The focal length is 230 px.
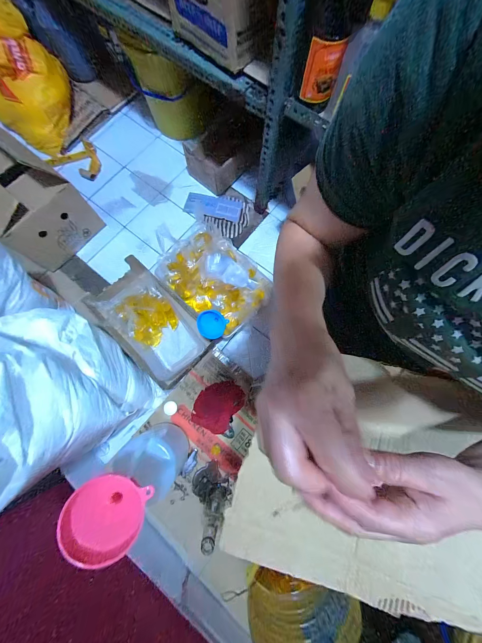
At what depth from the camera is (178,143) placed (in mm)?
967

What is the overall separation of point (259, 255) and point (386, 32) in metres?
0.728

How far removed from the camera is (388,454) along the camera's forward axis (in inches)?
7.40

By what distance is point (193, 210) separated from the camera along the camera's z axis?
897 millimetres

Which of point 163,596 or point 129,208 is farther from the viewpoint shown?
point 129,208

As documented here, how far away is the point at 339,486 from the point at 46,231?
3.176ft

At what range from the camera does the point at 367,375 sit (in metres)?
0.338

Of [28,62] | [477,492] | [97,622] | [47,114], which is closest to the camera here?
[477,492]

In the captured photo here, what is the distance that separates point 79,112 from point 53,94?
0.298 feet

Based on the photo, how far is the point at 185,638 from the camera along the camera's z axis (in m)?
0.500

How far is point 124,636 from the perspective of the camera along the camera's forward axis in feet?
1.610

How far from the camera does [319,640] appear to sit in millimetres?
422

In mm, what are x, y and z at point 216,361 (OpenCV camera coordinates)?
(-82, 134, 775)

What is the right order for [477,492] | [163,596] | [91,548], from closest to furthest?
[477,492], [91,548], [163,596]

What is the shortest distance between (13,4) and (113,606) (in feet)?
5.988

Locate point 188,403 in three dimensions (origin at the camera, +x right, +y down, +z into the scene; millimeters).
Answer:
(-165, 259, 729)

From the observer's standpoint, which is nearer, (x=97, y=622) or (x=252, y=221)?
(x=97, y=622)

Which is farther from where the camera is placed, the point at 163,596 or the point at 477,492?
the point at 163,596

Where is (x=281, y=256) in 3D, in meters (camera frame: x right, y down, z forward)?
(0.051, -0.083, 0.294)

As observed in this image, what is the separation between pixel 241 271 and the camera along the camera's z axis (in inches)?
25.93

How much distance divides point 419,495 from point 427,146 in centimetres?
24.2

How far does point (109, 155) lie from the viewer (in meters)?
0.949

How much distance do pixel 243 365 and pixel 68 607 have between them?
27.59 inches
